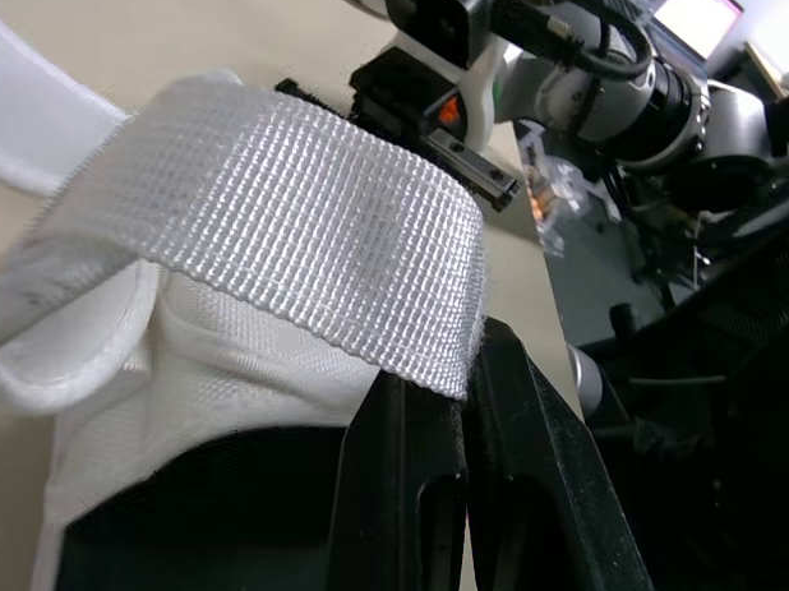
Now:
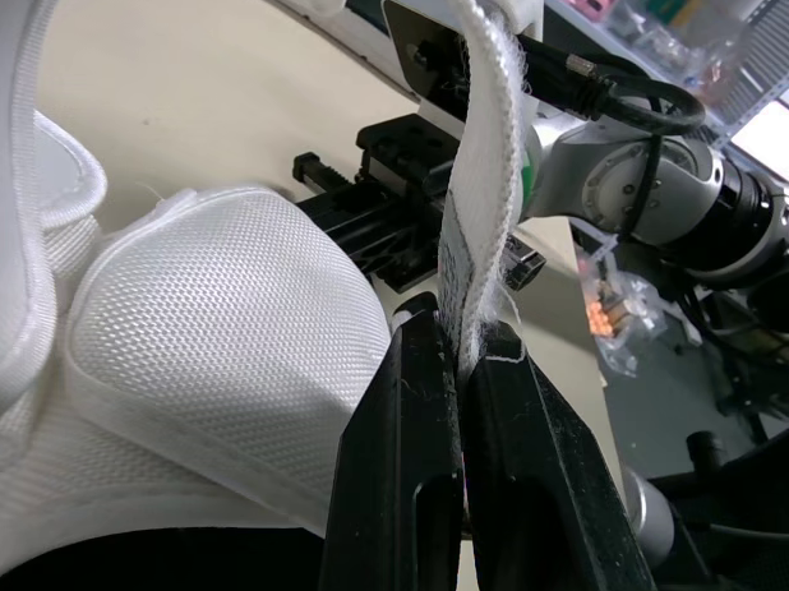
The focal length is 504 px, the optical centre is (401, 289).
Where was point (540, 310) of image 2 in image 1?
[495, 216]
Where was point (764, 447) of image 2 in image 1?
[671, 313]
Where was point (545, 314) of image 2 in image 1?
[500, 219]
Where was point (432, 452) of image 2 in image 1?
on the gripper
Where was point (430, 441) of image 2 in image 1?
on the gripper
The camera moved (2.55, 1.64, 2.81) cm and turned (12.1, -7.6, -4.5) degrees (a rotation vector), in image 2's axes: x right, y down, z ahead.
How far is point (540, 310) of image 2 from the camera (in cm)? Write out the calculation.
In image 1: (495, 216)
Lens distortion: small
Corrected for the turn = (495, 216) rotated by (-12.1, 7.6, 4.5) degrees = (567, 333)
Shift in x = 567 - 540 = 27 px
Pixels from centre = 567 - 401 = 166 px
Depth = (focal length * move right - pixels from centre * move ahead) / shift = (504 * 2.55 - 166 * 2.81) / 27 = (1285.2 - 466.46) / 27 = 818.74 / 27 = 30.3 cm
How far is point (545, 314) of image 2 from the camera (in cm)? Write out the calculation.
In image 1: (500, 219)
Lens distortion: small
Corrected for the turn = (500, 219) rotated by (-12.1, 7.6, 4.5) degrees = (572, 336)
Shift in x = 572 - 545 = 27 px
Pixels from centre = 572 - 401 = 171 px
Depth = (focal length * move right - pixels from centre * move ahead) / shift = (504 * 2.55 - 171 * 2.81) / 27 = (1285.2 - 480.51) / 27 = 804.69 / 27 = 29.8 cm
